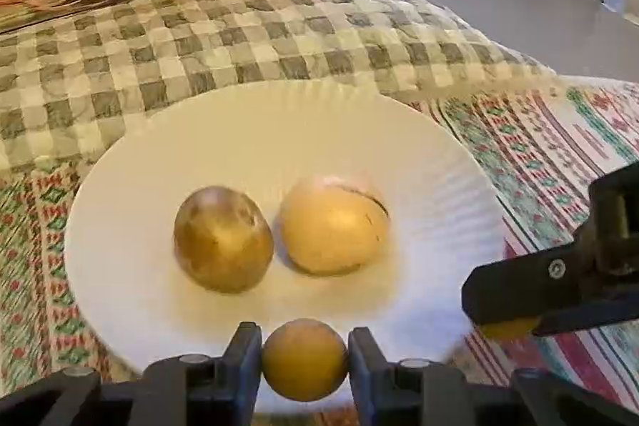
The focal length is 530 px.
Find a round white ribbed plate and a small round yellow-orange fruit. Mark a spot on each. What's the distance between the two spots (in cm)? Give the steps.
Round white ribbed plate: pixel (121, 228), depth ≈ 23.8 cm
Small round yellow-orange fruit: pixel (303, 360), depth ≈ 12.4 cm
Gap in the image plane ≈ 9.0 cm
Depth gap = 23.8 - 12.4 = 11.4 cm
Distance = sqrt(gap in the image plane^2 + depth gap^2) = sqrt(9.0^2 + 11.4^2) = 14.5 cm
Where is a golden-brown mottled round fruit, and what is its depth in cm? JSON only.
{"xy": [224, 239], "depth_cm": 22.1}
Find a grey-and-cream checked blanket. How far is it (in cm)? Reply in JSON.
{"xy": [149, 49], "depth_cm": 30.5}
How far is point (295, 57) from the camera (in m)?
0.318
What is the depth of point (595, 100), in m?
0.376
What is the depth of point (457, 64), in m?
0.348
